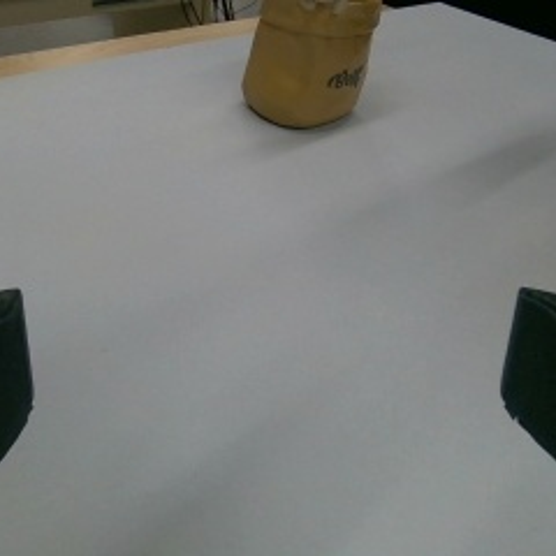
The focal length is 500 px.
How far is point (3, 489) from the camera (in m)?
0.150
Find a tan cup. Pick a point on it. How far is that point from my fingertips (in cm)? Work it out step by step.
Where the fingertips would meet: at (256, 311), depth ≈ 11.4 cm
Tan cup: at (309, 49), depth ≈ 30.4 cm
Forward = object depth − fingertip depth = 30.4 − 11.4 = 19.0 cm
Right of the fingertips ≈ 4.8 cm
Down from the fingertips ≈ -14.6 cm
Total distance = √(forward² + right² + down²) = √(19.0² + 4.8² + (-14.6)²) = 24.4 cm
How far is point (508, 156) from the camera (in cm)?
33.3
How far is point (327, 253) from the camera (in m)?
0.245
